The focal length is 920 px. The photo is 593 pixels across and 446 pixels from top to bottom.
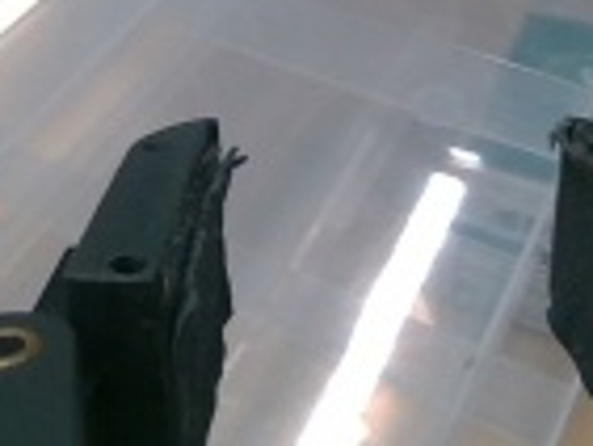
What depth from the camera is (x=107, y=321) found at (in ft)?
0.249

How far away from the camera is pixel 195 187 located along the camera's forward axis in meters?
0.092

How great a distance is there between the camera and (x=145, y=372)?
7.7cm

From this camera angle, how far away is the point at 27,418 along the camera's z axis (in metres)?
0.063

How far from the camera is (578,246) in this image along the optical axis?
0.326 feet
